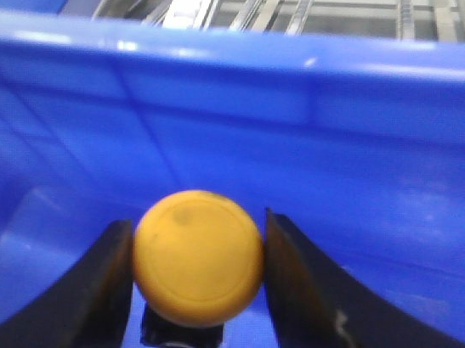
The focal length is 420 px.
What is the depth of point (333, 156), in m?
0.158
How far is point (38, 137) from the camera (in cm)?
23.2
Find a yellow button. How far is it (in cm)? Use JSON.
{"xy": [197, 250], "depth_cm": 11.2}
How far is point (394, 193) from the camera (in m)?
0.167
